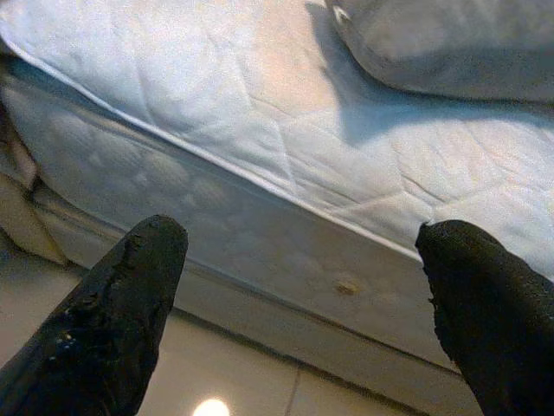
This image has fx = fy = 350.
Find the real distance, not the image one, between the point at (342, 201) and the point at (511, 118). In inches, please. About 9.5 inches, straight-line.
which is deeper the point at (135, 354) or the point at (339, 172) The point at (339, 172) is further.
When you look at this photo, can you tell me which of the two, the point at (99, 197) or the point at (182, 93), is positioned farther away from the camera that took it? The more distant is the point at (99, 197).
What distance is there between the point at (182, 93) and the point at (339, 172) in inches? I get 7.3 inches.
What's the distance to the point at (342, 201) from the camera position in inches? The point at (342, 201) sits about 14.3 inches away.
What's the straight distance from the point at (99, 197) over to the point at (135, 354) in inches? approx 19.6 inches
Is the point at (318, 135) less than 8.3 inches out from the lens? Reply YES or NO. NO
